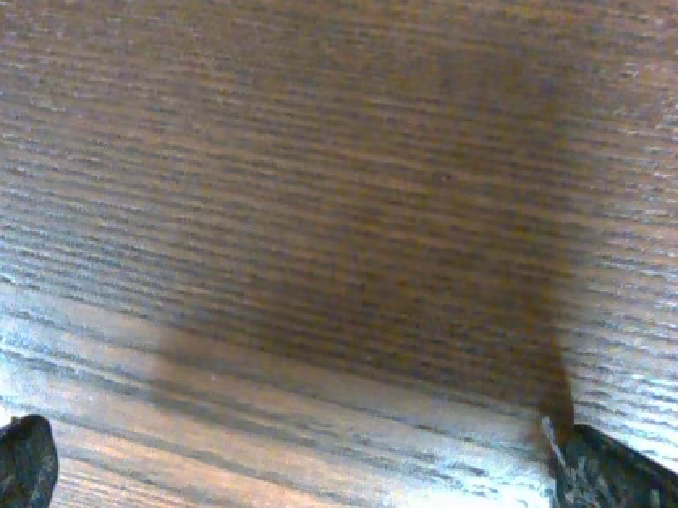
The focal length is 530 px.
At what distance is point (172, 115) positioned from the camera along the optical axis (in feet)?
0.325

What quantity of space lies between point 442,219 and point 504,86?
25 mm

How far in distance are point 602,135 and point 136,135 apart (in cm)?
8.5

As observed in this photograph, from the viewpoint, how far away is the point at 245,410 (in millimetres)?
107

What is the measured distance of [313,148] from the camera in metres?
0.097

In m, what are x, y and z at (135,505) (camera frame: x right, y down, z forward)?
(-0.045, 0.056, 0.114)

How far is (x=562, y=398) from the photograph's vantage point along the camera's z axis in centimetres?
10.1

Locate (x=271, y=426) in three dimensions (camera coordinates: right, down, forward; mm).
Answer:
(-14, 35, 107)

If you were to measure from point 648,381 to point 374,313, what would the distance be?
0.051m

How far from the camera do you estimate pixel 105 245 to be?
0.104 m

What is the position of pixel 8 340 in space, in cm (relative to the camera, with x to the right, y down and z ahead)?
(-7.2, 1.9, 11.0)

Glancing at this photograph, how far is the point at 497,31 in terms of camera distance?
9.2cm

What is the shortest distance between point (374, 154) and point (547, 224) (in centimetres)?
3.3

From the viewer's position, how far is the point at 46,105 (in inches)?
3.97

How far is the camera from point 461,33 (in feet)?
0.303

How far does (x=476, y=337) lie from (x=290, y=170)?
4.7 centimetres

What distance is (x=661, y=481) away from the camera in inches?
2.86

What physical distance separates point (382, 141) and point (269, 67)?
2.5 cm
